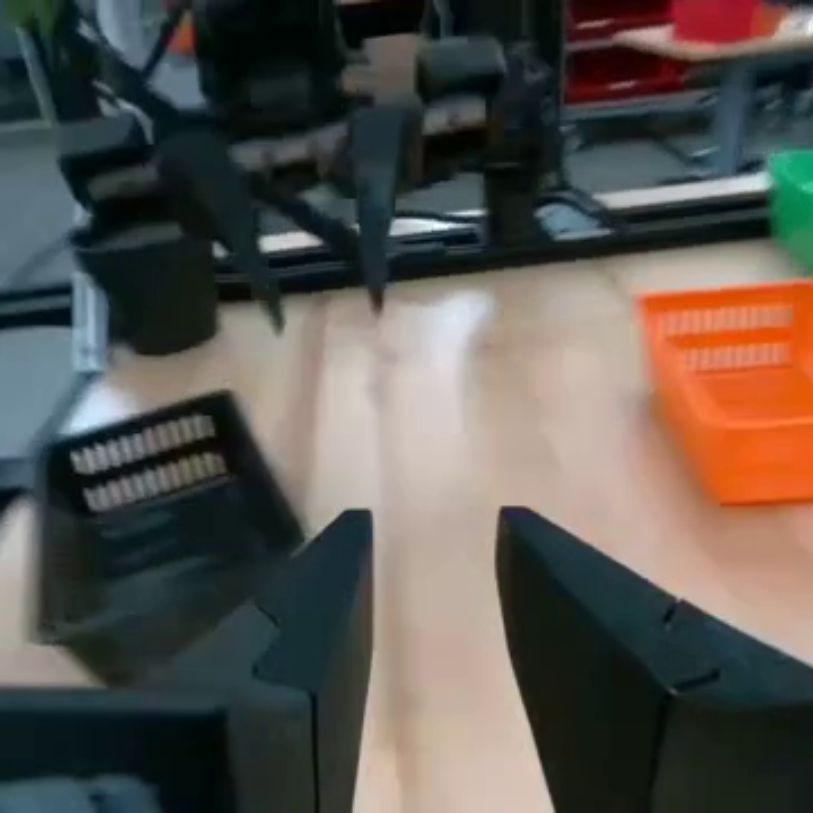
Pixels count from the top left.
**For a grab at the centre of this view, which way would the grab be too far relative to the black basket @ (170, 529), left or right?**
Right

**Of the left or right border of the picture, which does the black basket @ (170, 529) sit away from?**
Right

